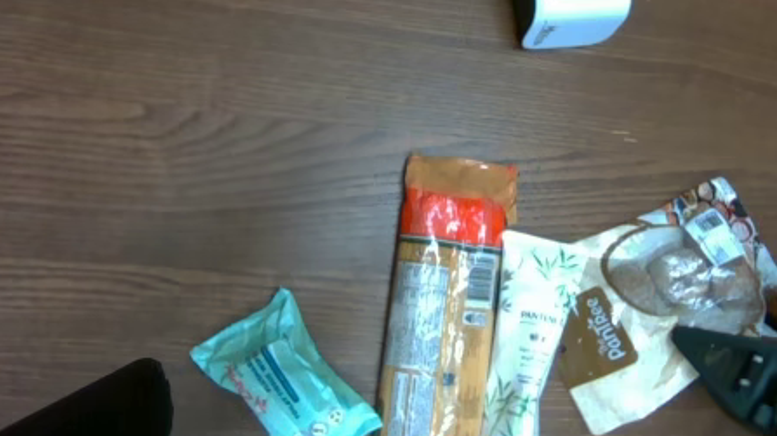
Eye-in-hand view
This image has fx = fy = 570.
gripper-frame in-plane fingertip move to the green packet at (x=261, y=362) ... 14.2 cm to the left, 21.4 cm down
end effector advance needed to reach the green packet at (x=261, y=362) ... 23.7 cm
